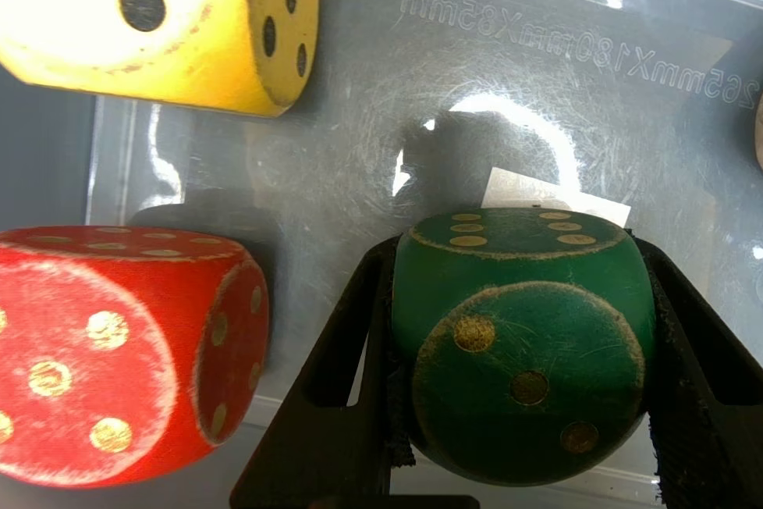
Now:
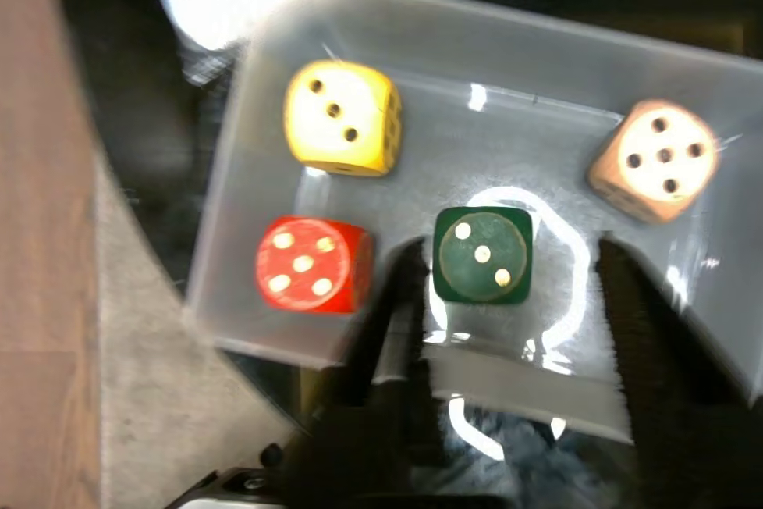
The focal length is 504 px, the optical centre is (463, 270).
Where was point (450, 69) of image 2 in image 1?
out of view
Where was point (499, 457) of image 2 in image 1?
out of view
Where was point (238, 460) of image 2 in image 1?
hidden
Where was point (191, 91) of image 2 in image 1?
out of view
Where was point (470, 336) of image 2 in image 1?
hidden
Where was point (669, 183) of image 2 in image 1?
out of view
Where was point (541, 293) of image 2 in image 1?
hidden
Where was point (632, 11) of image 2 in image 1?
out of view
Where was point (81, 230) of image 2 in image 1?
out of view
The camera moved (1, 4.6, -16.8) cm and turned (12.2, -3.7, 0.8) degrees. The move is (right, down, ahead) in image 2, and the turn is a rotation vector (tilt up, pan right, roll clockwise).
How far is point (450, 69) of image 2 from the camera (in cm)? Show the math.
Match in image 1: out of view, so can't triangulate
Depth ≈ 29.8 cm
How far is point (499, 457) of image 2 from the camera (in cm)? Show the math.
Match in image 1: out of view, so can't triangulate
Depth ≈ 30.5 cm
